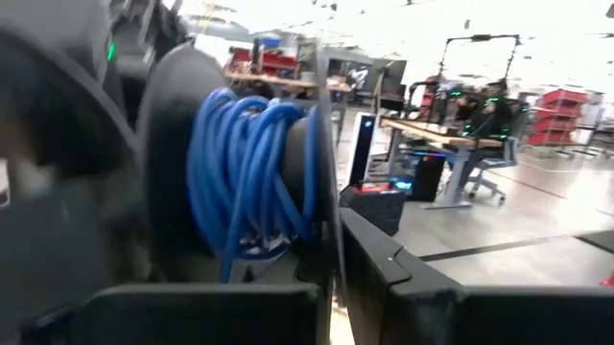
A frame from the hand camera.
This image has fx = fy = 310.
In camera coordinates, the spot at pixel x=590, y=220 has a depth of 3.257 metres.
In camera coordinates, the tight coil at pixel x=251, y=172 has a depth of 0.090 metres.
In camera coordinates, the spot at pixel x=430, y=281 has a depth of 0.059 metres.
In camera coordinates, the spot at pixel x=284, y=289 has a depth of 0.034 metres.
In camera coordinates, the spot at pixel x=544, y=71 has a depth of 4.591 metres.
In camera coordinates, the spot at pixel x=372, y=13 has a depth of 4.571 metres.
